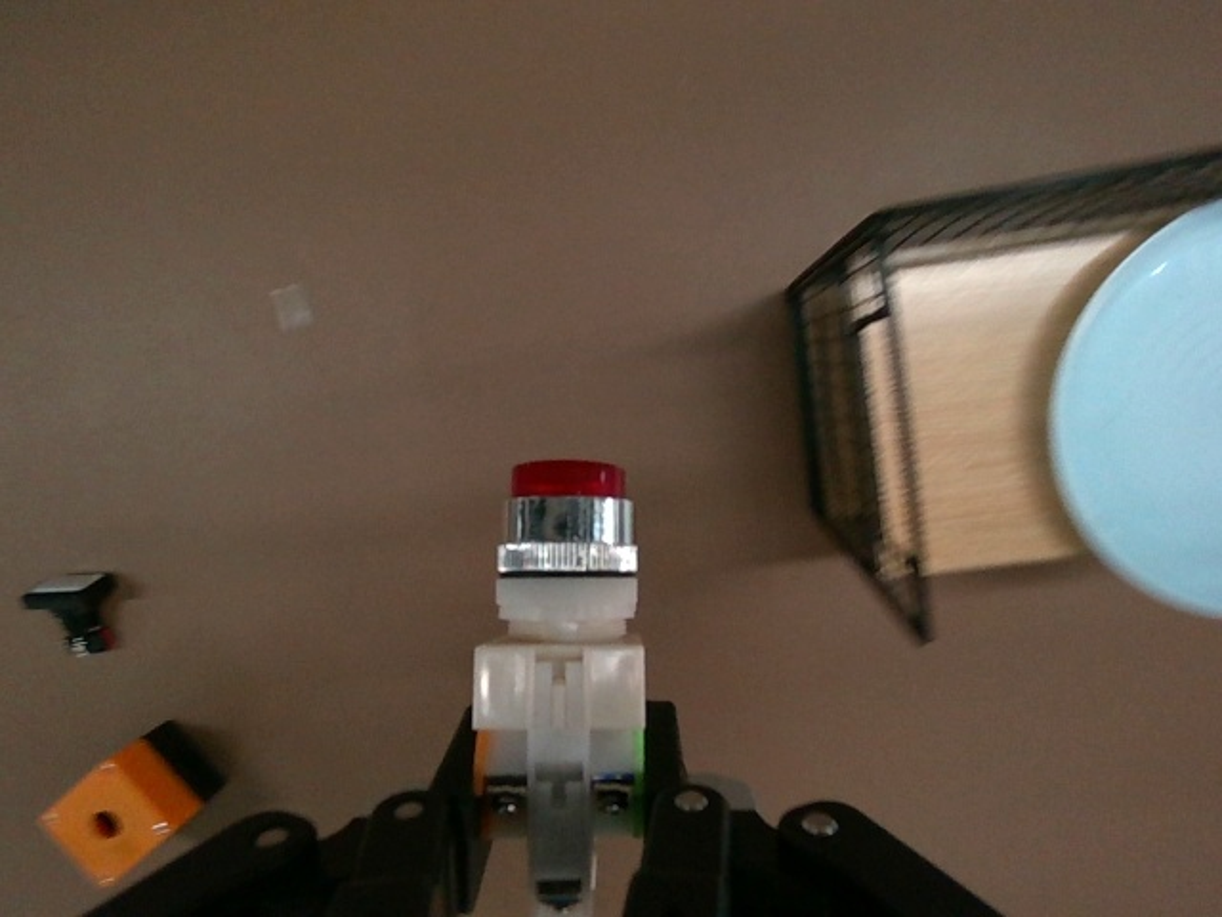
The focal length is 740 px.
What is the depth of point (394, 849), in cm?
10.6
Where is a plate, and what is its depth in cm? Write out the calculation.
Position in the image: (1135, 411)
Edges: (1136, 251), (1136, 583)
Size in the image = 583 - 251 = 332 px
Physical size ≈ 14.6 cm
Distance = focal length · physical size / size in the image = 740 · 14.6 / 332 = 32.5 cm
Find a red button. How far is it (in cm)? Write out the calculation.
Position in the image: (558, 476)
Edges: (512, 477), (625, 479)
Size in the image = √((625 - 512)² + (479 - 477)²) = 113 px
Physical size ≈ 2.2 cm
Distance = focal length · physical size / size in the image = 740 · 2.2 / 113 = 14.4 cm
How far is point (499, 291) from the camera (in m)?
0.512
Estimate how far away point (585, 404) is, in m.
0.517
